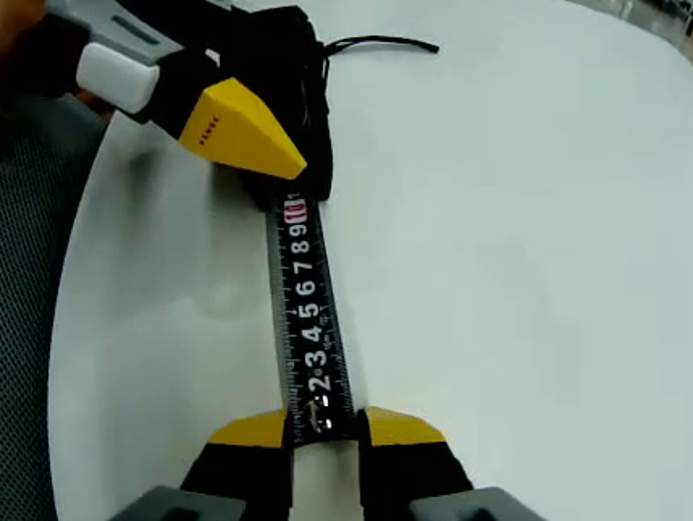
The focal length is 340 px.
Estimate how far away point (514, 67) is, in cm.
24.9
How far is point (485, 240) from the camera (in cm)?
16.3
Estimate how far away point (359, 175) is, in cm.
18.8
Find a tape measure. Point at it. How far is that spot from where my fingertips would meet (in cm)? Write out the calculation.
Where the fingertips would meet: pixel (337, 406), depth ≈ 12.5 cm
Tape measure: pixel (310, 350), depth ≈ 12.4 cm
Forward = object depth − fingertip depth = 12.4 − 12.5 = -0.1 cm
Right of the fingertips ≈ -1.0 cm
Down from the fingertips ≈ -2.4 cm
Total distance = √(forward² + right² + down²) = √((-0.1)² + (-1.0)² + (-2.4)²) = 2.6 cm
